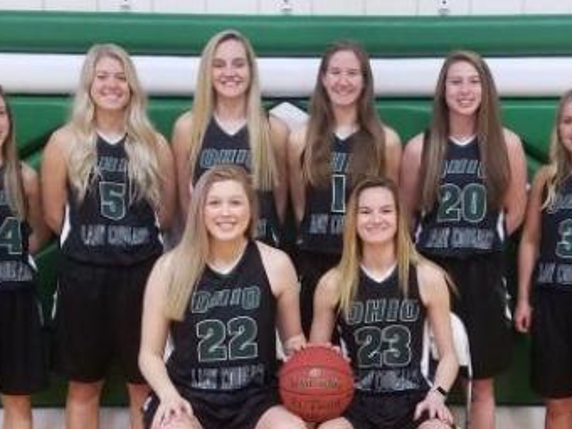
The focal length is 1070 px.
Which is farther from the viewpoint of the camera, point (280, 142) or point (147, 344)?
point (280, 142)

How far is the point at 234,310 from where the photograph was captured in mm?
2896

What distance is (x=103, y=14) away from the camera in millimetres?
3689

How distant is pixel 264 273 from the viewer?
2944 millimetres

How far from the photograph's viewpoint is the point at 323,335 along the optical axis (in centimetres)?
299

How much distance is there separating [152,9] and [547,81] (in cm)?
139

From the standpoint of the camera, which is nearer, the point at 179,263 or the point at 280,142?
the point at 179,263

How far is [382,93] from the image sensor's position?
146 inches

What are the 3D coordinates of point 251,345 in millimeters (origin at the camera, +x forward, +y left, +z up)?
(2894, 93, -356)

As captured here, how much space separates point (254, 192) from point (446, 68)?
733mm

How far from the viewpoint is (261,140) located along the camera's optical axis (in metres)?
3.35

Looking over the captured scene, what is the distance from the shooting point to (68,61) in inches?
145

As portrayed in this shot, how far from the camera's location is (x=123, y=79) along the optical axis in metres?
3.36

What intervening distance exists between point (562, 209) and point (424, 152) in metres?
0.47

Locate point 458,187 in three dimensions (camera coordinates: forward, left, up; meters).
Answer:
(3.38, -0.54, 0.08)

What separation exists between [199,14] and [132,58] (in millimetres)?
290

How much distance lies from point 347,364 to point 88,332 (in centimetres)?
97

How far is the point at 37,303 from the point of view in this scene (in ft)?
11.2

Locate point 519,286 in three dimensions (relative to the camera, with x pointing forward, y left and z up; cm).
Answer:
(351, -76, -24)

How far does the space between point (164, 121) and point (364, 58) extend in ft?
2.52
